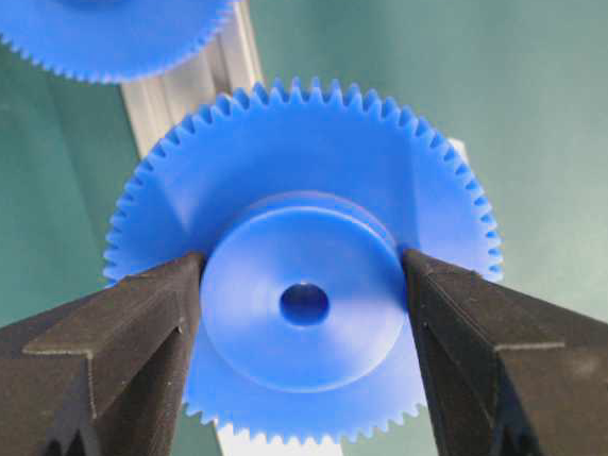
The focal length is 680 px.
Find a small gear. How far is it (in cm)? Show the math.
Position in the image: (303, 189)
Endpoints: (215, 102), (403, 414)
Apparent span = sqrt((403 - 215)^2 + (414 - 102)^2) = 364 px
Actual span: about 9.3 cm
Distance = focal length * actual span / apparent span = 680 * 9.3 / 364 = 17.4 cm
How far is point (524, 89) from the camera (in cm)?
33.2
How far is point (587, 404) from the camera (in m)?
0.079
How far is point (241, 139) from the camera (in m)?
0.157
